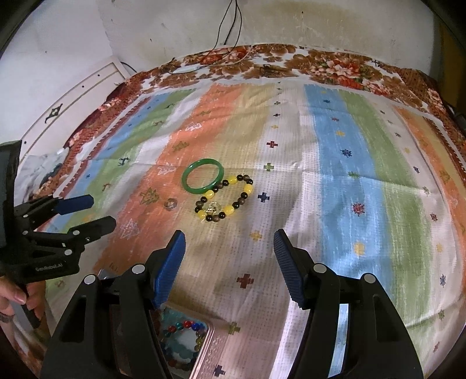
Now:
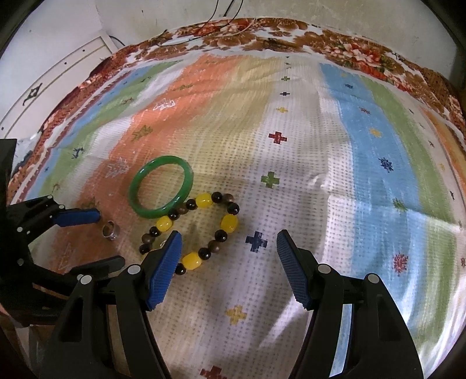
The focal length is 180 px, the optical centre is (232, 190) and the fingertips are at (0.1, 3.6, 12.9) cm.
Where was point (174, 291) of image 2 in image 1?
[218, 229]
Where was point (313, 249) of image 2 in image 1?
[295, 199]
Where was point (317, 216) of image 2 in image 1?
[296, 182]
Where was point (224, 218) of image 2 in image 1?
[245, 186]
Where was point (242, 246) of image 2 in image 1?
[256, 199]
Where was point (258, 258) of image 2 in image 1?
[265, 205]
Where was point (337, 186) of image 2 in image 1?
[308, 167]
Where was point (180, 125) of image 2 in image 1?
[209, 140]
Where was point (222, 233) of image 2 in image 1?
[245, 194]
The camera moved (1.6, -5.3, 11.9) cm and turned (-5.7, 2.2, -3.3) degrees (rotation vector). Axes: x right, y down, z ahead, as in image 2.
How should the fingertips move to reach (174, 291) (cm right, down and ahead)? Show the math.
Same point in image 1: (218, 229)
Lens distortion: too large to triangulate
Depth by eye ≈ 11.9 cm
Right of the camera ≈ -4.5 cm
Down from the camera ≈ 7.8 cm
Offset = (right, down, depth) - fingertips = (-4.5, 7.8, 11.9) - (0.1, 3.6, 12.9) = (-4.6, 4.2, -1.0) cm
If I closed now, would that point be between the fingertips? no
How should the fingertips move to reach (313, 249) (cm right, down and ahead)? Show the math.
Same point in image 1: (295, 199)
Lens distortion: too large to triangulate
Depth by eye ≈ 12.3 cm
Right of the camera ≈ 6.2 cm
Down from the camera ≈ 4.5 cm
Offset = (right, down, depth) - fingertips = (6.2, 4.5, 12.3) - (0.1, 3.6, 12.9) = (6.1, 0.9, -0.6) cm
If I closed now, would that point be between the fingertips? no
